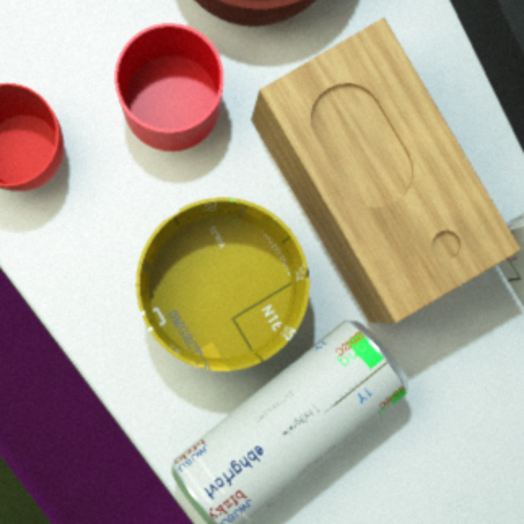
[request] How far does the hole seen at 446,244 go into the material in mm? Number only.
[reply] 4
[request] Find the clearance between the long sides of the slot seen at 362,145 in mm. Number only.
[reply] 37
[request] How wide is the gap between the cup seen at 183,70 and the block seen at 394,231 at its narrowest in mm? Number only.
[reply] 19
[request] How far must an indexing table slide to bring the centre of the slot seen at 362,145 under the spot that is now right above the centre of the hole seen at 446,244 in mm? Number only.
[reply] 67
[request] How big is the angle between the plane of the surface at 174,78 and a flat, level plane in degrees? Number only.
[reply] 0
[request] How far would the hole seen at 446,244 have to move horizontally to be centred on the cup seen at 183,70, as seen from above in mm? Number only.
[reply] 169
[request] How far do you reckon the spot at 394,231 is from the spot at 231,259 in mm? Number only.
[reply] 105
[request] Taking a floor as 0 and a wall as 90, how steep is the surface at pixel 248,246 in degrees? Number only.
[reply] 0
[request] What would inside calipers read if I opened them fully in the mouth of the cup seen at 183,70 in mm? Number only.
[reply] 55
